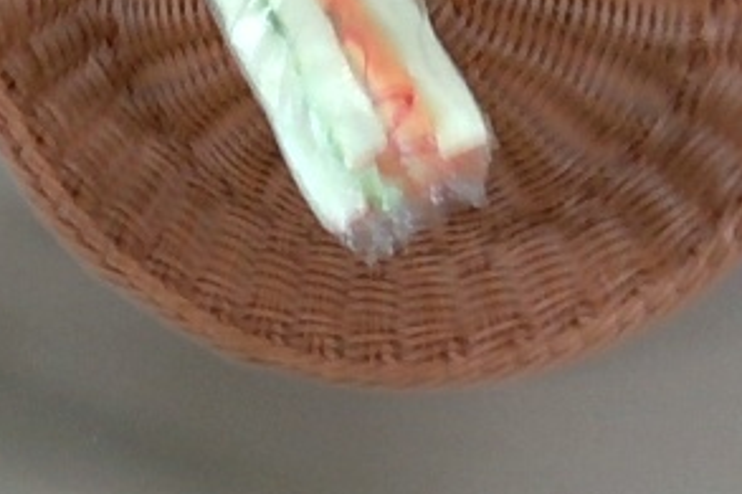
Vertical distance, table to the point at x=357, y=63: 108 mm
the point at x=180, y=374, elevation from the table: 0 mm
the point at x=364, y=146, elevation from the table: 123 mm
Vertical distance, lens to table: 355 mm
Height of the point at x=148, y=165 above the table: 24 mm
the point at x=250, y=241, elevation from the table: 24 mm
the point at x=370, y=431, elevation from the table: 0 mm
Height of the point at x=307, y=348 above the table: 53 mm
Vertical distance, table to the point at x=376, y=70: 110 mm
